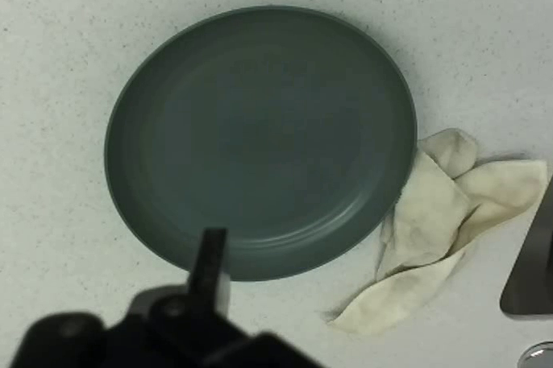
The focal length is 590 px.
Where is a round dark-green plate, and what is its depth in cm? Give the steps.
Location: (259, 145)
Endpoints: (115, 108), (407, 176)
Apparent size = sqrt((407 - 115)^2 + (176 - 108)^2) = 300 px
Actual size ≈ 24.6 cm
Depth = focal length * actual size / apparent size = 590 * 24.6 / 300 = 48.4 cm
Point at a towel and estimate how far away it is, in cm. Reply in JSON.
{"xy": [459, 200], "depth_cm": 50.9}
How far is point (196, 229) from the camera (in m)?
0.53
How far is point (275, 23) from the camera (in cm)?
44.1
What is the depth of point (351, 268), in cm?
59.6
